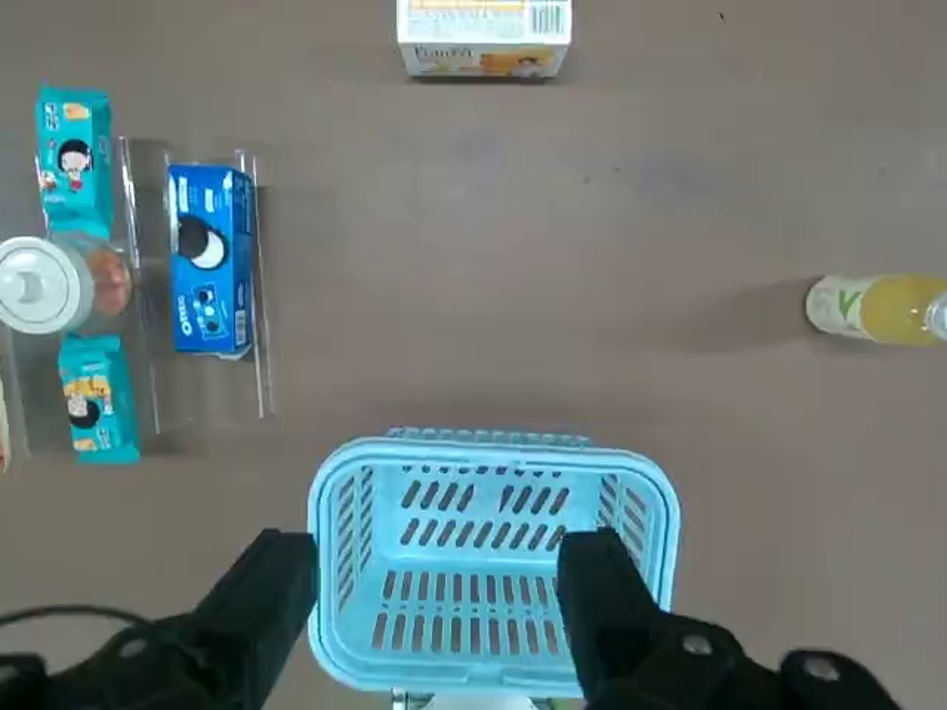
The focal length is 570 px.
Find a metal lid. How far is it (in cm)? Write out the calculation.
Position in the image: (37, 281)
Opposite edges: (48, 238), (48, 335)
Size in the image = 335 - 238 = 97 px
Physical size ≈ 7.8 cm
Distance from the camera = focal length × physical size / size in the image = 570 × 7.8 / 97 = 45.8 cm
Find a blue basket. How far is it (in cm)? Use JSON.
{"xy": [494, 487], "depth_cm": 67.4}
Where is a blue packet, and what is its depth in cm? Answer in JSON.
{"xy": [210, 264], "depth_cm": 54.6}
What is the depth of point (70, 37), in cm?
59.1
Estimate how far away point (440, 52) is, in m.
0.533
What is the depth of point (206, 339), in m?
0.556
